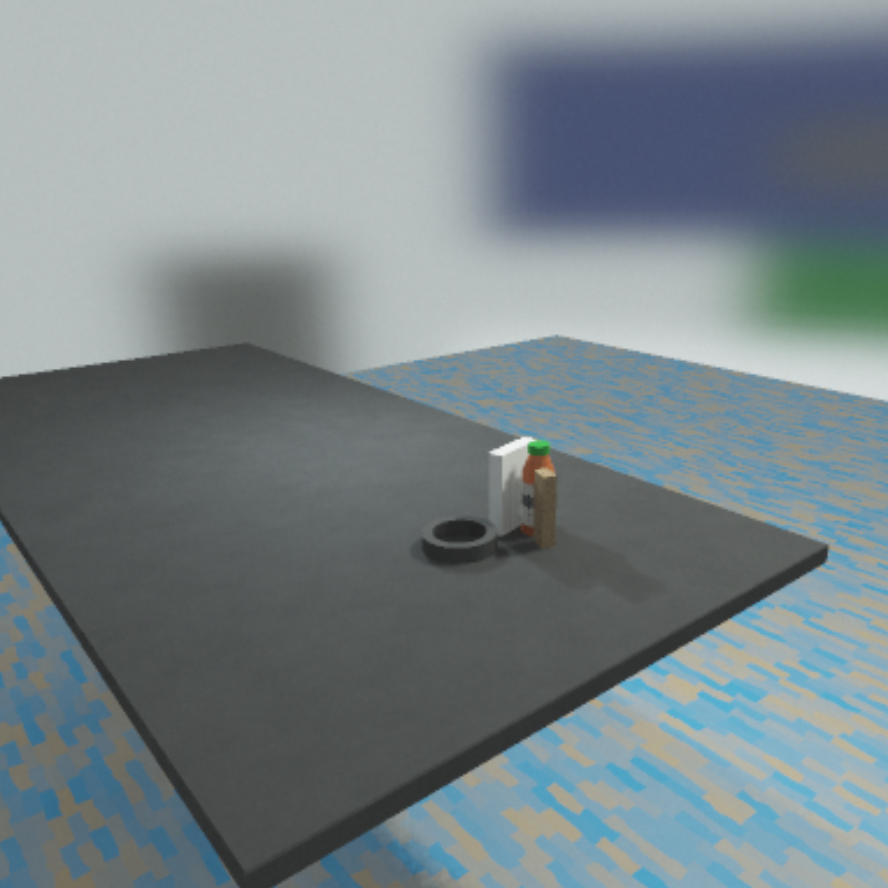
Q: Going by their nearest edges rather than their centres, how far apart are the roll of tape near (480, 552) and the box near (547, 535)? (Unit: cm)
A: 5.2 cm
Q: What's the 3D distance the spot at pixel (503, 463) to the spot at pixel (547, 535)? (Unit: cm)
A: 11.6 cm
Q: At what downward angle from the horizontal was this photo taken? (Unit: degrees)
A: 18 degrees
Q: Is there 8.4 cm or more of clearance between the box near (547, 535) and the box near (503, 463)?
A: No
